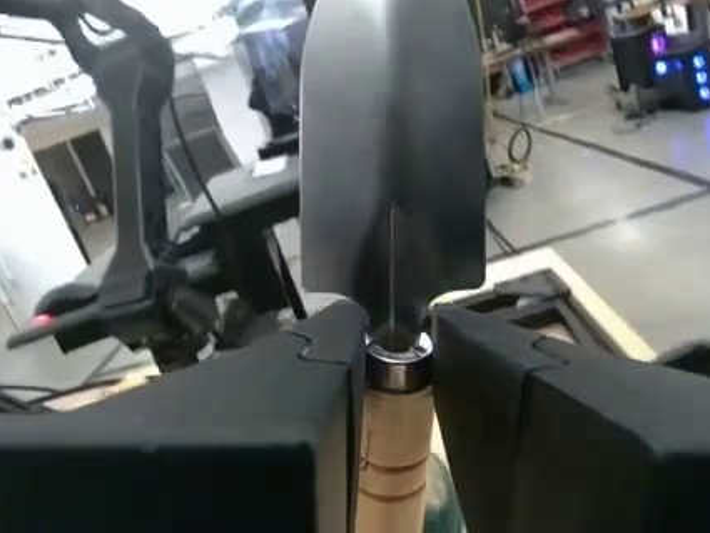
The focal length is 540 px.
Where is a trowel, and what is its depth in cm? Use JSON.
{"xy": [391, 182], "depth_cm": 10.0}
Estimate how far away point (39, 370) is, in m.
3.445
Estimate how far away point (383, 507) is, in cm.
9.9
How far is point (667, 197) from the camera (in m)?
2.832
